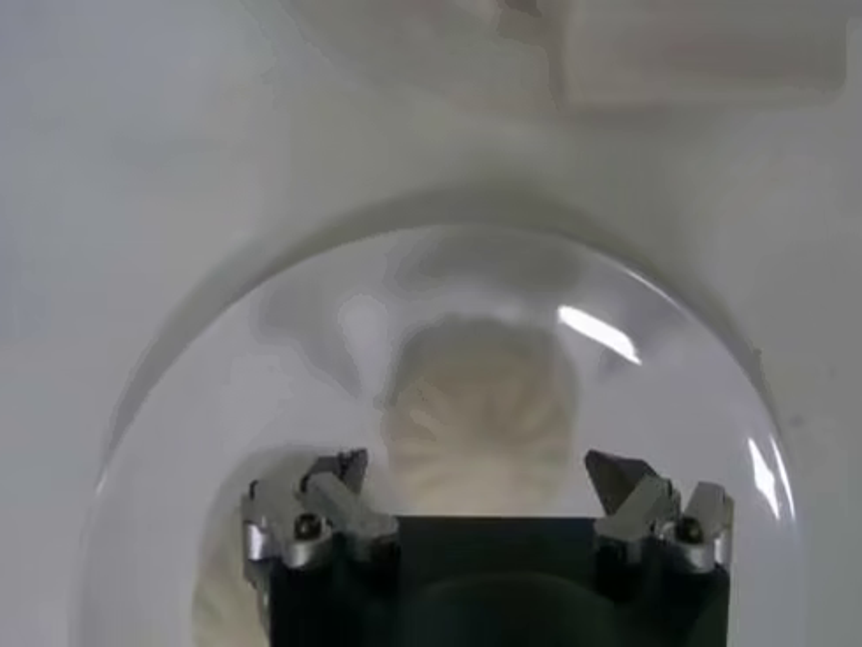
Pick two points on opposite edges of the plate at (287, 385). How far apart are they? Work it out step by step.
Real size ~ 29.0 cm
Opposite edges: (125, 436), (776, 436)
Size in the image = 776 - 125 = 651 px
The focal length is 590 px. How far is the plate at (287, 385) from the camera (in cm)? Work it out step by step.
Depth = focal length * real size / size in the image = 590 * 29.0 / 651 = 26.3 cm
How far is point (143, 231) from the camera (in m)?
0.25
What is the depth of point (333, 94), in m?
0.26
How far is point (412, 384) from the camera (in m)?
0.26
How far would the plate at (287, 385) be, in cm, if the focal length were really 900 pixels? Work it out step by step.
Depth = focal length * real size / size in the image = 900 * 29.0 / 651 = 40.1 cm
